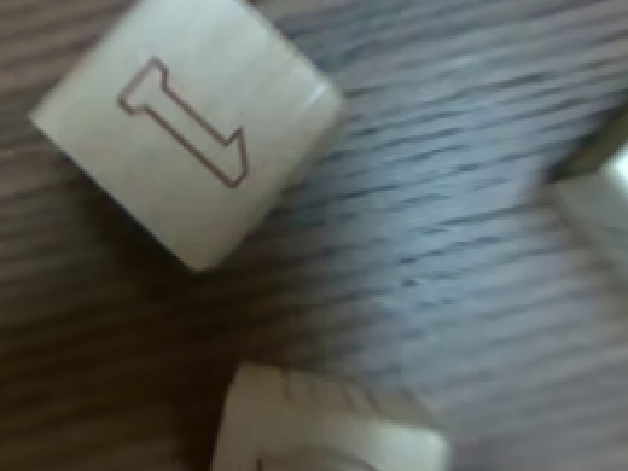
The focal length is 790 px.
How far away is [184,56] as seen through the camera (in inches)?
4.03

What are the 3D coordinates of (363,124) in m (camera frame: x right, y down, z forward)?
(0.008, -0.019, 0.134)

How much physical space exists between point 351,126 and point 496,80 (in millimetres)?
26

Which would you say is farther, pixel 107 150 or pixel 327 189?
pixel 327 189

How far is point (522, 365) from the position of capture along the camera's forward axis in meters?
0.133

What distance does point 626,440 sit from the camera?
0.132 meters

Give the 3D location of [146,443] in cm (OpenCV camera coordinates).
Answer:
(-2.8, 3.5, 13.1)

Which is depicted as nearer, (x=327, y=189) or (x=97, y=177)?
(x=97, y=177)

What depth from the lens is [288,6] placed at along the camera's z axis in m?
0.134

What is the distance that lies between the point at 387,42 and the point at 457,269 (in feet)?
0.132

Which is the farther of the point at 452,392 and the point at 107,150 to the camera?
the point at 452,392

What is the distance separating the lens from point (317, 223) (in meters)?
0.133

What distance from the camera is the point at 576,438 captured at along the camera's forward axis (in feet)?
0.434

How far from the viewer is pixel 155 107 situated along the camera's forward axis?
0.336 feet

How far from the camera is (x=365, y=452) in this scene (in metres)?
0.101

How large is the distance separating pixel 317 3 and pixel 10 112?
0.055m

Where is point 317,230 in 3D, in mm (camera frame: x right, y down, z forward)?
(1, -1, 133)

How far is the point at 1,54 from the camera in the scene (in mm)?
133

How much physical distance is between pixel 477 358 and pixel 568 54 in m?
0.054
